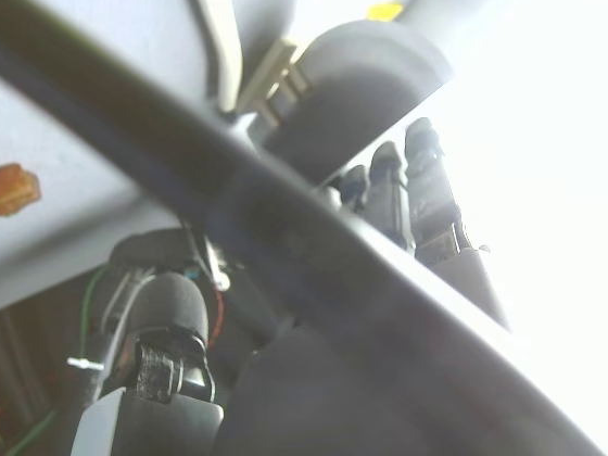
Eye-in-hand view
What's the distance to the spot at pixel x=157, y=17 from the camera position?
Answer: 25 centimeters.
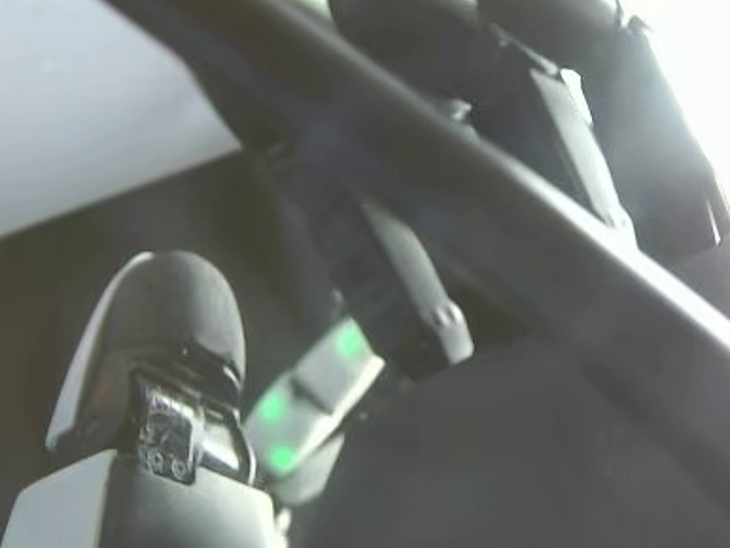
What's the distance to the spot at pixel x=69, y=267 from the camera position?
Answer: 74 centimeters.
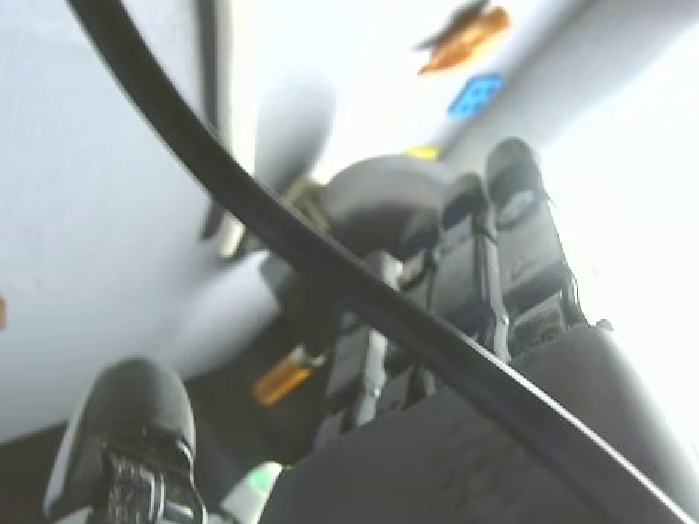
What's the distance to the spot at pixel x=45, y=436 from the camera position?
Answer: 69 centimeters.
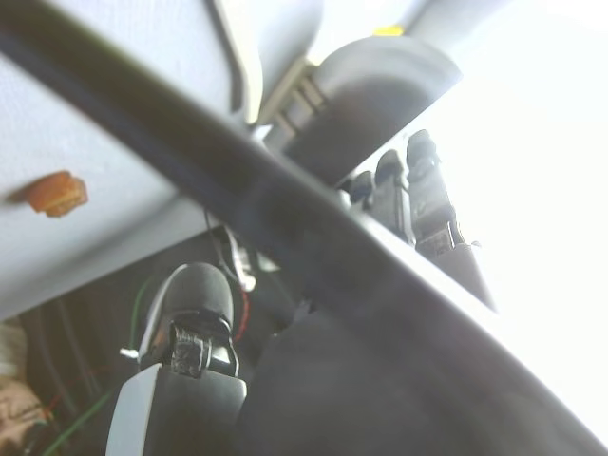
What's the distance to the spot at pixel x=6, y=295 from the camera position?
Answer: 46 centimeters.
